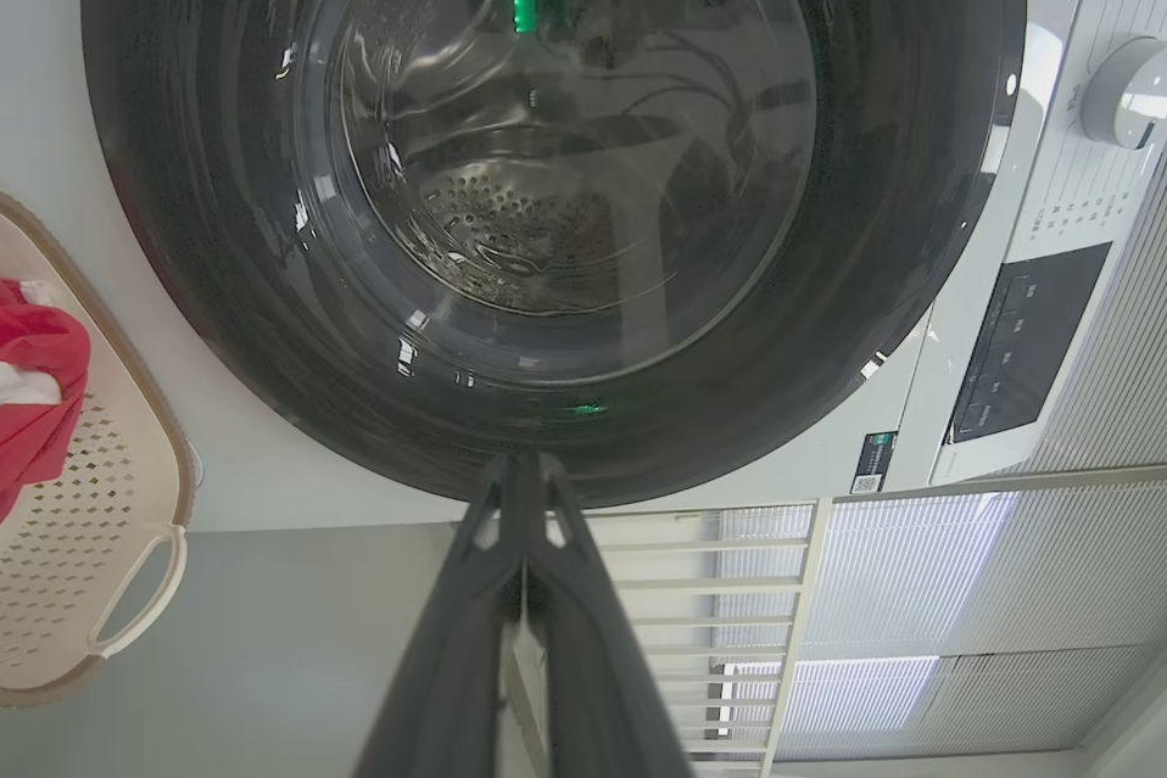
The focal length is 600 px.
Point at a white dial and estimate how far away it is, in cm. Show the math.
Location: (1140, 90)
Opposite edges: (1127, 146), (1154, 39)
Apparent size = √((1154 − 1127)² + (146 − 39)²) = 110 px
Real size ≈ 5.4 cm
Depth = focal length × real size ÷ apparent size = 600 × 5.4 ÷ 110 = 29.5 cm
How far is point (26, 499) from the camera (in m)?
0.450
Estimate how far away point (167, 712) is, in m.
0.596
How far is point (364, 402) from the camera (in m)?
0.413
